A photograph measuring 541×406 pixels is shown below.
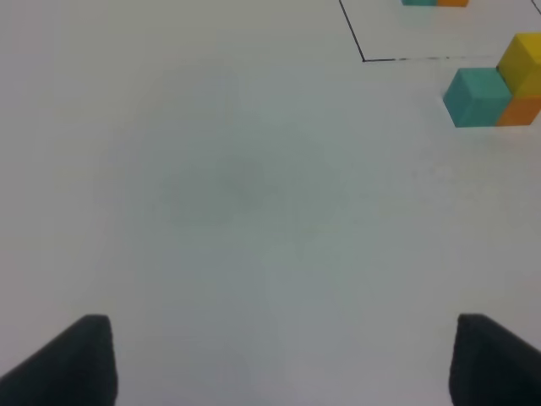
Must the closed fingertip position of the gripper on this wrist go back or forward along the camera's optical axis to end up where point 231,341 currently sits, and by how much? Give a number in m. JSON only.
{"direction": "forward", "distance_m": 0.225}

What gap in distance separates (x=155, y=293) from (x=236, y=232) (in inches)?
3.05

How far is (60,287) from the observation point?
0.358 m

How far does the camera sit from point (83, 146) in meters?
0.433

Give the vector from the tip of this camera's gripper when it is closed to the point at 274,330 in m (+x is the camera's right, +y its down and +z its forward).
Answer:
(-0.004, 0.056, 0.233)

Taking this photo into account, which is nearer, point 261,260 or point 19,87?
point 261,260

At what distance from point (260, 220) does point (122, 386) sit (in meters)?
0.308

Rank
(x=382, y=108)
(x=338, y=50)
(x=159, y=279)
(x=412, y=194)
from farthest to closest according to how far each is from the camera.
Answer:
1. (x=338, y=50)
2. (x=382, y=108)
3. (x=412, y=194)
4. (x=159, y=279)

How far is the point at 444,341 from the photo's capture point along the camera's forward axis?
10.8 centimetres

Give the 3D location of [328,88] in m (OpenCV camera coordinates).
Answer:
(0.053, -0.117, 0.510)

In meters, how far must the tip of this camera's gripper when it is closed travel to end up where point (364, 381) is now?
0.242

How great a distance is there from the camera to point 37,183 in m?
0.406

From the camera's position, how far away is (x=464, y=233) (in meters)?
0.425

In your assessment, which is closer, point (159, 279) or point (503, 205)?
point (159, 279)

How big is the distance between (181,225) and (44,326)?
0.117m

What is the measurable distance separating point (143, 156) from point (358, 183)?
185 millimetres

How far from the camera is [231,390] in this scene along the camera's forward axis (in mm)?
330

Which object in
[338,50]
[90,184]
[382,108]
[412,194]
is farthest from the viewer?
[338,50]

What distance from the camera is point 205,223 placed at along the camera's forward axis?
40.2 cm

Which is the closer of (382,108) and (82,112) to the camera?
(82,112)

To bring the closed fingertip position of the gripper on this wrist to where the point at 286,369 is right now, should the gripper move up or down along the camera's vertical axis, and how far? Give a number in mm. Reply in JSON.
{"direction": "down", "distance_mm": 78}

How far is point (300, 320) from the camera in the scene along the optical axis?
364 mm

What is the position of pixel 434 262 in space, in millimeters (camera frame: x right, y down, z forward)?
(125, 44, 405)

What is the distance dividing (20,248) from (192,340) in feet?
0.470

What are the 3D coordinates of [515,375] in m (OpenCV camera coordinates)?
(0.043, 0.030, 0.093)

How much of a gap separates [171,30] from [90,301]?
1.002 ft

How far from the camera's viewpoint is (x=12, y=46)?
49.4cm
